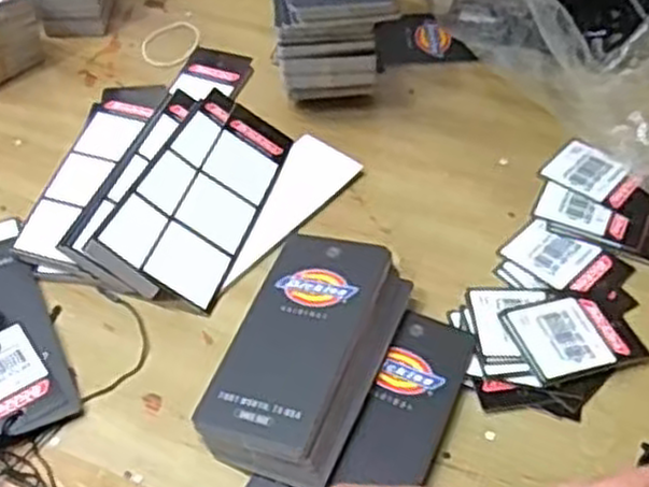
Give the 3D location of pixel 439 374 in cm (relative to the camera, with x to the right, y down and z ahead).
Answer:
(4.7, 5.5, 34.6)

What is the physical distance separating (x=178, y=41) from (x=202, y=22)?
1.02 inches

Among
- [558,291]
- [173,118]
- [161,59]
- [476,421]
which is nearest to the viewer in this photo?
[476,421]

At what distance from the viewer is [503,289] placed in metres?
0.378

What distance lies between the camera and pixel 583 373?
352 mm

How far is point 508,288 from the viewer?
0.380 meters

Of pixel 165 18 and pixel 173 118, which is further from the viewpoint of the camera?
pixel 165 18

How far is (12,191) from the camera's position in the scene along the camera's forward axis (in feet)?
1.360

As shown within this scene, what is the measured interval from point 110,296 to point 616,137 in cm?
23.0

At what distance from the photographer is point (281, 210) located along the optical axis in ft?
1.338

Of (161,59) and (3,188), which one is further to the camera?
(161,59)

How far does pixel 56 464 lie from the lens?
31.6 cm

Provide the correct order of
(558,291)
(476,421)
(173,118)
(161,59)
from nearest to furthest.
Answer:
(476,421) → (558,291) → (173,118) → (161,59)

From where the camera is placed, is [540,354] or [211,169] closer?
[540,354]

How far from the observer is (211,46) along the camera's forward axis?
0.499 meters

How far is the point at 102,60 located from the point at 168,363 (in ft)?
0.740

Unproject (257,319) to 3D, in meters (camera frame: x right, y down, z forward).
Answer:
(-0.030, 0.034, 0.352)

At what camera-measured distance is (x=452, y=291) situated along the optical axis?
38.3 centimetres

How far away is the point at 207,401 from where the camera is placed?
1.067 feet

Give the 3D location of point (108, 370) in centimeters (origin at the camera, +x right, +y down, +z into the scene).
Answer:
(-9.5, 5.6, 34.5)

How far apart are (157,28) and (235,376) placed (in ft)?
0.884

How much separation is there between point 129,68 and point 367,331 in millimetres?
243

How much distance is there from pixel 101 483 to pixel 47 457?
26mm
